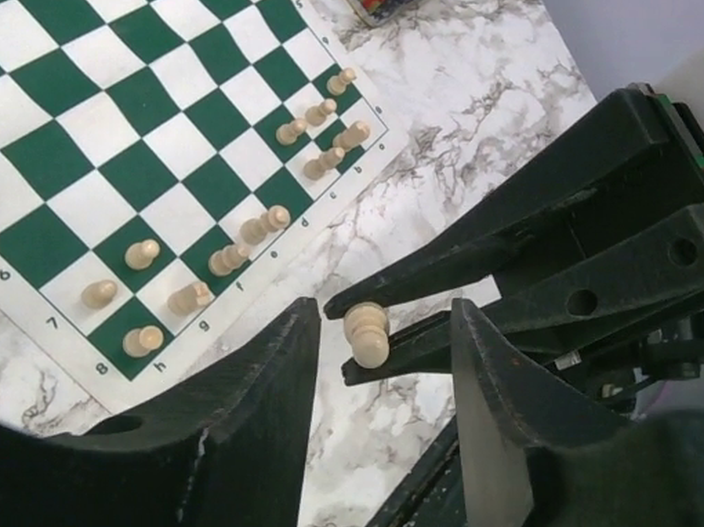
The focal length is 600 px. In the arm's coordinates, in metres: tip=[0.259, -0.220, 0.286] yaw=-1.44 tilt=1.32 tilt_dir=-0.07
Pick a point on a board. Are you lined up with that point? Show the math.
Board: at (140, 173)
Where the gripper would land, going straight down: (113, 401)
Offset right in the image ≈ -0.009 m (as if seen from straight overhead; perspective puts the point's pixel right of the landing spot)
Offset up in the image ≈ 0.143 m
Image right, in the arm's axes = (cos(yaw), sin(yaw)) = (cos(-1.44), sin(-1.44)) = (0.130, -0.991)
Image up, in the arm's axes = (-sin(yaw), cos(yaw)) = (0.991, 0.130)
Move = offset right * image right + offset up * image up = -0.009 * (0.130, -0.991) + 0.143 * (0.991, 0.130) = (0.141, 0.028) m
Goal = tip + move = (0.259, -0.220) + (0.141, 0.028) = (0.400, -0.192) m
Distance to move = sqrt(0.141^2 + 0.028^2) = 0.144 m
Lined up (within 0.02 m)? 0.144 >= 0.02, so no
